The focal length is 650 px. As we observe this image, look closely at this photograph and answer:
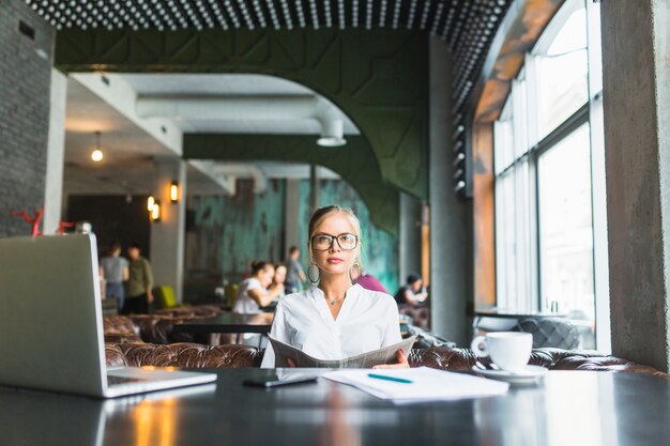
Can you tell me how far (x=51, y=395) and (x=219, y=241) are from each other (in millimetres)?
17473

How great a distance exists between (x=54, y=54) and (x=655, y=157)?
23.3 feet

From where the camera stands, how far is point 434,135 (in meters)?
7.56

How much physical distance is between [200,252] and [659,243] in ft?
55.7

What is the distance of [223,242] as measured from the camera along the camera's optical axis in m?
18.4

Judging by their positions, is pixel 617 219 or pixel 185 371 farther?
pixel 617 219

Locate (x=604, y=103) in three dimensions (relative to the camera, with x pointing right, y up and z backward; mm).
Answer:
(1088, 484, -2635)

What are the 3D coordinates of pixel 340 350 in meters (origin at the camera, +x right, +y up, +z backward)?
(0.02, -0.38, -1.96)

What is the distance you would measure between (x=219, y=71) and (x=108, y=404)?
6981mm

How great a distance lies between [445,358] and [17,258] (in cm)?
166

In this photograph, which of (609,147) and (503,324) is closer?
(609,147)

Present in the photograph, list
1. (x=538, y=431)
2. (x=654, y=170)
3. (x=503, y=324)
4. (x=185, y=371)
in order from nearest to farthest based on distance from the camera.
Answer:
(x=538, y=431) < (x=185, y=371) < (x=654, y=170) < (x=503, y=324)

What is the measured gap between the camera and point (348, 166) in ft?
41.9

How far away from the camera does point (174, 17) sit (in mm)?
7238

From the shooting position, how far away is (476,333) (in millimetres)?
5691

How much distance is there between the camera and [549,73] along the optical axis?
5.29 metres

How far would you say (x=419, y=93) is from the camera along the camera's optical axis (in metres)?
7.61

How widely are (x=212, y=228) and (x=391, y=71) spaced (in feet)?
38.8

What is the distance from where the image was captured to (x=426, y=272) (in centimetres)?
1306

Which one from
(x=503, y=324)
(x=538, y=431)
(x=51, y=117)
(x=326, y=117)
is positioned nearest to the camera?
(x=538, y=431)

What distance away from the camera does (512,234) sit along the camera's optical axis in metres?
6.92

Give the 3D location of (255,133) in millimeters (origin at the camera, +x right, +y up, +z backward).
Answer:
(-1581, 1783, -12930)
